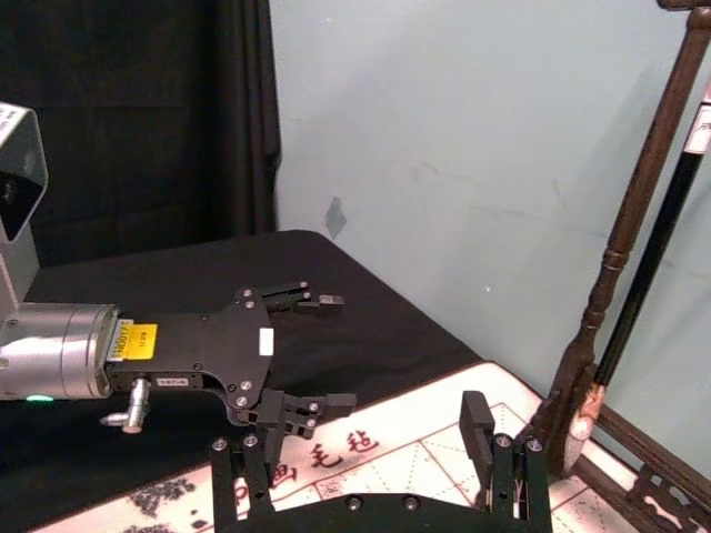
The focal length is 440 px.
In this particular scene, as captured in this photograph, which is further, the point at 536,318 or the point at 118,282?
the point at 118,282

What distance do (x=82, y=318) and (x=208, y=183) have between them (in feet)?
2.595

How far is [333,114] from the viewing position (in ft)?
2.237

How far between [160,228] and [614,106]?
889mm

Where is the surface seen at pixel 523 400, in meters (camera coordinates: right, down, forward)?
(0.163, 0.128, 0.417)

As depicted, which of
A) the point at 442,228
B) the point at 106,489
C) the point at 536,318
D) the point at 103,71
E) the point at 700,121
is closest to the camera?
the point at 700,121

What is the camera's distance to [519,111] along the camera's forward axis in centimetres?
40.2

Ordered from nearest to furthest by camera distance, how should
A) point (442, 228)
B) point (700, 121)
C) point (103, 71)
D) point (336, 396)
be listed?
point (700, 121) → point (336, 396) → point (442, 228) → point (103, 71)

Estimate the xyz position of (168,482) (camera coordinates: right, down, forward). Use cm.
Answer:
(-14.0, 16.4, 32.9)

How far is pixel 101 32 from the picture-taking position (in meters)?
0.768

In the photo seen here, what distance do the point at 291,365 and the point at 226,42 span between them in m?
0.646

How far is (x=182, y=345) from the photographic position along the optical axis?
0.259 meters

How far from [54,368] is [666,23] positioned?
43.3cm

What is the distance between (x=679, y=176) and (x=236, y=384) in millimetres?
246

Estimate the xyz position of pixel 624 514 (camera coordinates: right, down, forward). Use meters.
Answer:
(0.165, 0.151, 0.264)

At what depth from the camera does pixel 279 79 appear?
2.724 ft

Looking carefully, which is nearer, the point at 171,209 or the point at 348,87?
the point at 348,87

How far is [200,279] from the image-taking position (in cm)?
62.3

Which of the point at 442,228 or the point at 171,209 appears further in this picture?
the point at 171,209

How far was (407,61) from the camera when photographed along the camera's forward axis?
20.46 inches

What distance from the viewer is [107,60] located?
78.9cm

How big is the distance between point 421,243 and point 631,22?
0.305m

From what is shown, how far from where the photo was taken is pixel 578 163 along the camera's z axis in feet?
1.186
